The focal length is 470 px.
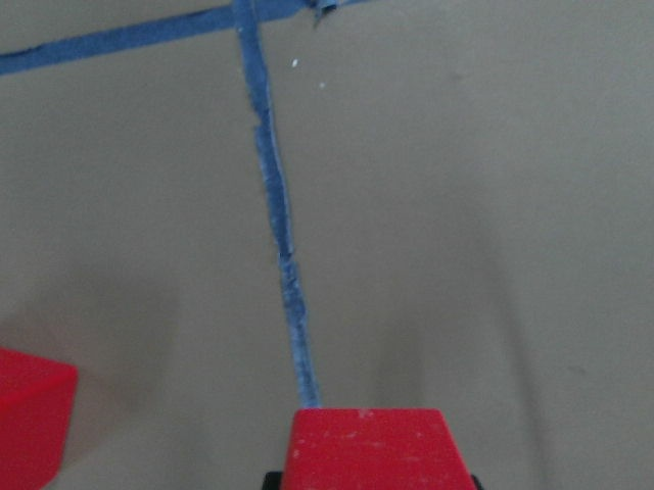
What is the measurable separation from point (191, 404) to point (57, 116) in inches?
5.32

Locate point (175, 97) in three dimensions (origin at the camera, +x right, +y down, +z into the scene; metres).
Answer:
(-0.064, -0.061, 0.198)

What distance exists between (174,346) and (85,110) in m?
0.107

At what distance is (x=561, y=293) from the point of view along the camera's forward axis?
187 millimetres

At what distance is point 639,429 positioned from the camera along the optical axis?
0.607 feet

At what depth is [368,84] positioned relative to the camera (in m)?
0.193

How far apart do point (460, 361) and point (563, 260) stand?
5.7 centimetres

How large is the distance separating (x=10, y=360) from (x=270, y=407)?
0.351 feet

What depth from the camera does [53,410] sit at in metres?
0.184

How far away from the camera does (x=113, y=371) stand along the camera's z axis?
0.656 ft

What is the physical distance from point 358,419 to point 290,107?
123 mm

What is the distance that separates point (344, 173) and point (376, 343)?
0.071 meters

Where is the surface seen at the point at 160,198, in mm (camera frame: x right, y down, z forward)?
(-70, -19, 198)

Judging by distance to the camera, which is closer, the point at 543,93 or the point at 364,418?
the point at 364,418

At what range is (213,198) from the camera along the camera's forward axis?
0.646 feet

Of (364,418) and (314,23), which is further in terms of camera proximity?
(314,23)

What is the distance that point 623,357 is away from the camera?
18.6 centimetres

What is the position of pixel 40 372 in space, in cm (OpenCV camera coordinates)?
(-11.3, 5.1, 18.5)

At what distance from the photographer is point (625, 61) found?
18.6 cm

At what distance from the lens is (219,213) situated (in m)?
0.197
